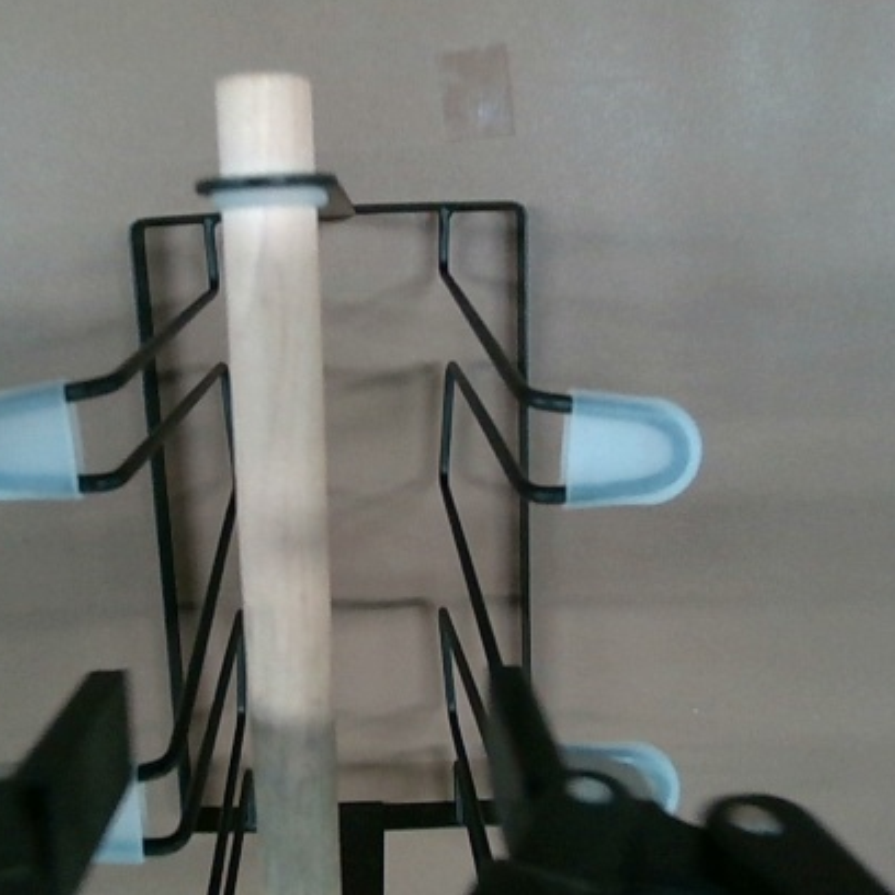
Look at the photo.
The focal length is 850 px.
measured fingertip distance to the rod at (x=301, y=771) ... 3.1 centimetres
